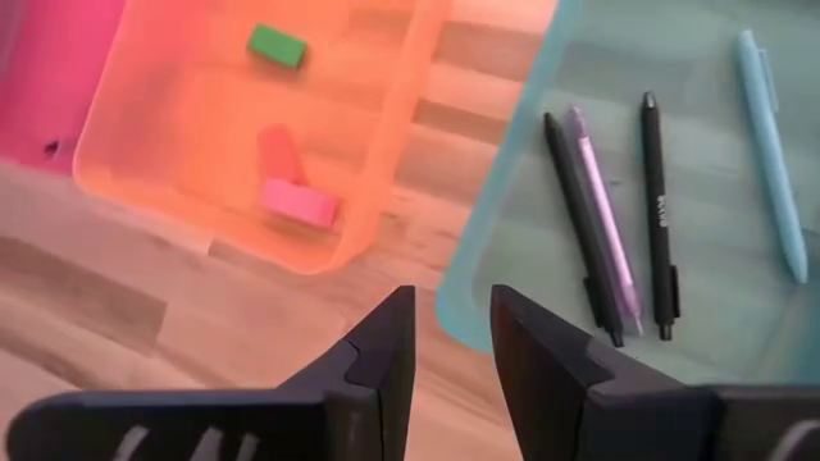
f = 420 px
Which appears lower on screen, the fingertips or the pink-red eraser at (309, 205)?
the fingertips
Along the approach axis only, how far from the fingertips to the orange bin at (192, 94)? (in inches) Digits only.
9.5
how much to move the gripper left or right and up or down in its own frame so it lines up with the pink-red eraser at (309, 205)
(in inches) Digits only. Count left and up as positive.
3.3, -1.0
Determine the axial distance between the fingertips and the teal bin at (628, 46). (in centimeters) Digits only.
18.7
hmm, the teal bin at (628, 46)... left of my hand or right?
right
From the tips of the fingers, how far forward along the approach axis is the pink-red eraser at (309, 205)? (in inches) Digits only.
6.8
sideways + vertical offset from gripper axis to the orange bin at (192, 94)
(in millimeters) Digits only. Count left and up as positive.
186, 43
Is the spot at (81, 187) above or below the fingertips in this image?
above
